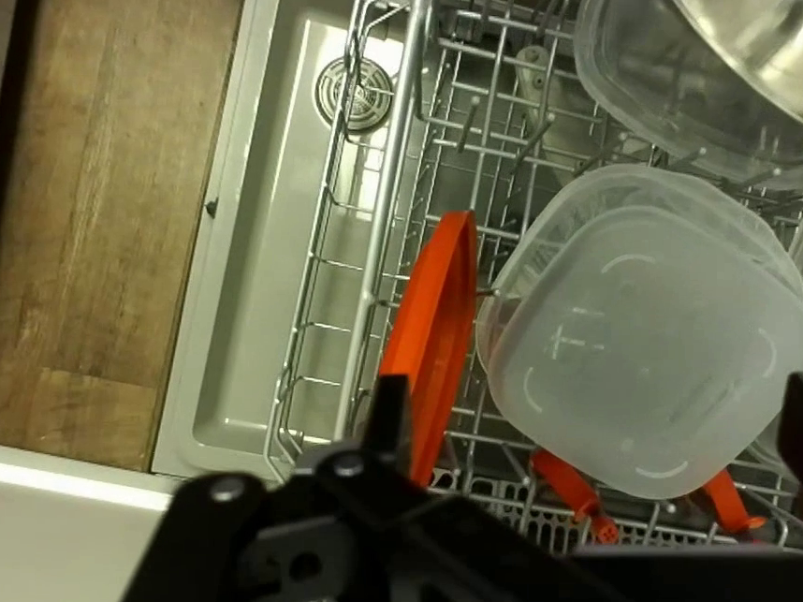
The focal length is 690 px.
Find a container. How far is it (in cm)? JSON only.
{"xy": [645, 329], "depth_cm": 33.9}
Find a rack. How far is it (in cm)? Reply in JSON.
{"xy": [462, 153], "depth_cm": 43.5}
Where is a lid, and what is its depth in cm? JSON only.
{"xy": [433, 324], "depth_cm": 30.5}
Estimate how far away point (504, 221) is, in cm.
43.0
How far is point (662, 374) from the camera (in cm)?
34.6
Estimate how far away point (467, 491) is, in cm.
42.8
